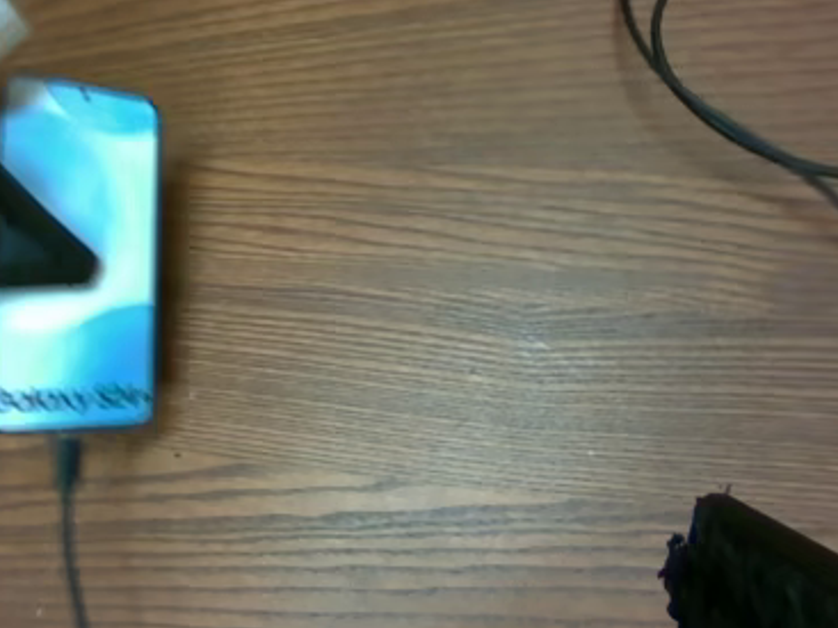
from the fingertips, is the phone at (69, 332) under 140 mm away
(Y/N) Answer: N.
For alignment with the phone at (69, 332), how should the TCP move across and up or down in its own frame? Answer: Left: 115 mm / down: 93 mm.
